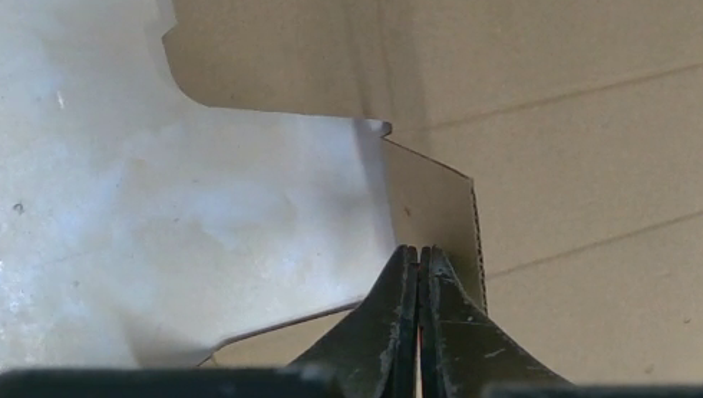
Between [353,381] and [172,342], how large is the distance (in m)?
0.11

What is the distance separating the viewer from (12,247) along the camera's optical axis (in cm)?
15.2

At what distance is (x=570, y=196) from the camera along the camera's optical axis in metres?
0.18

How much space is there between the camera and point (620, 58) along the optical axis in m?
0.17

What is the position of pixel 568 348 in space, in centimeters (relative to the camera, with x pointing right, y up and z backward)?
(7.1, -4.8, -19.6)

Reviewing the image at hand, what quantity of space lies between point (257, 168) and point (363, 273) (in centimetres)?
4.2

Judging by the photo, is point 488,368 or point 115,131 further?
point 115,131

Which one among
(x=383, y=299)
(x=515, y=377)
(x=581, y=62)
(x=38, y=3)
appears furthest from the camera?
(x=581, y=62)

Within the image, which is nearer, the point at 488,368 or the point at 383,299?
the point at 488,368

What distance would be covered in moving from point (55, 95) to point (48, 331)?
59mm

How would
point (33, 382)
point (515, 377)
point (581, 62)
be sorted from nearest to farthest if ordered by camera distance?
point (33, 382), point (515, 377), point (581, 62)

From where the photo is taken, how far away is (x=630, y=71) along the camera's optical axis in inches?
6.56

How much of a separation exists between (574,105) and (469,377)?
0.11 metres

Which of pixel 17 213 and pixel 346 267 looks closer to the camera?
pixel 17 213

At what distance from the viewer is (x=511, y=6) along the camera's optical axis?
15.3 cm

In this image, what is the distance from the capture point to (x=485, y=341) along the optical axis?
8.8cm

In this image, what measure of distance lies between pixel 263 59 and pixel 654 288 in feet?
0.47

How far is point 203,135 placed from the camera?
5.92 inches

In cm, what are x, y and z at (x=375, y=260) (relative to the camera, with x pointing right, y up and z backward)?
(0.7, -1.7, -17.2)

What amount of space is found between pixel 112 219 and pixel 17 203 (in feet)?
0.07

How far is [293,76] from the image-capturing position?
148mm

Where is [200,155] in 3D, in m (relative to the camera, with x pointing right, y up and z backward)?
(-0.035, 0.010, -0.152)

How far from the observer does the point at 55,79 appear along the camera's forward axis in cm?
14.0
